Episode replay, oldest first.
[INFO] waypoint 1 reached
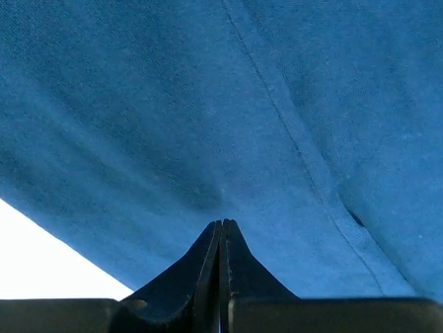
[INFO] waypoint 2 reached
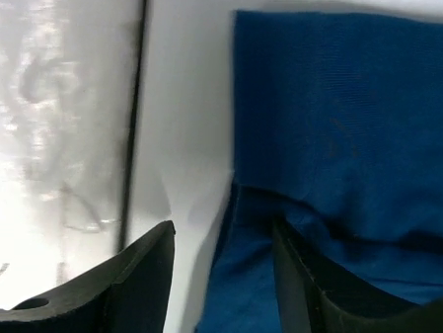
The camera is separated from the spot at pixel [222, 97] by 13.2 cm.
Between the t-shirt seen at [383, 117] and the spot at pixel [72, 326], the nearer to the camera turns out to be the spot at pixel [72, 326].
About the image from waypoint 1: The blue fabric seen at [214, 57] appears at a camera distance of 12.4 cm.
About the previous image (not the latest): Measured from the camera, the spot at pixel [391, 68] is 12.4 cm away.
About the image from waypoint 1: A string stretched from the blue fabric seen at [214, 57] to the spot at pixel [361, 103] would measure 5.3 cm.
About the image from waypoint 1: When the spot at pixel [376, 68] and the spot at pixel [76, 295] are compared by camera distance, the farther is the spot at pixel [76, 295].
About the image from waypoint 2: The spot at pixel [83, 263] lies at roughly 16.9 cm from the camera.
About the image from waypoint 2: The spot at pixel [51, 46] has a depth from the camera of 12.3 cm.
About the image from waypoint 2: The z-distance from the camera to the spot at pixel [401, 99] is 12.9 cm.
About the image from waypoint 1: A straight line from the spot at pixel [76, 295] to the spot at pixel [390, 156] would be 18.3 cm long.
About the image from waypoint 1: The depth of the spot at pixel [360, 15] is 11.3 cm.
